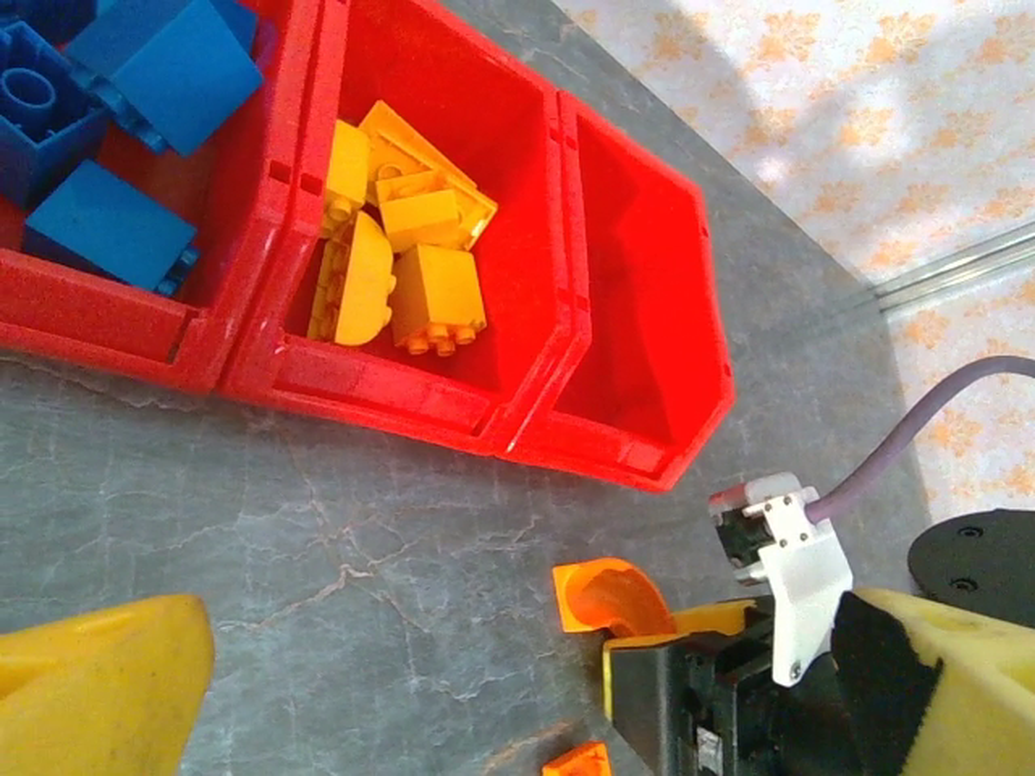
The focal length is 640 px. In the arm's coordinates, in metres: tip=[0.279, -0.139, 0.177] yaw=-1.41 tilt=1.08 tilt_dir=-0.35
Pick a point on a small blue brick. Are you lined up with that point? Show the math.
Small blue brick: at (52, 122)
Spot straight below the gripper: (181, 653)
Error right in the image ≈ -0.078 m
Error up in the image ≈ 0.155 m
Image right, in the arm's axes = (cos(yaw), sin(yaw)) = (cos(-1.41), sin(-1.41)) = (0.160, -0.987)
Image up, in the arm's axes = (-sin(yaw), cos(yaw)) = (0.987, 0.160)
Move = error right × image right + error up × image up = -0.078 × (0.160, -0.987) + 0.155 × (0.987, 0.160) = (0.141, 0.102) m
New position = tip + move = (0.279, -0.139) + (0.141, 0.102) = (0.420, -0.037) m
Length of the move = √(0.141² + 0.102²) = 0.174 m
Lined up (within 0.02 m)? 0.174 ≥ 0.02, so no
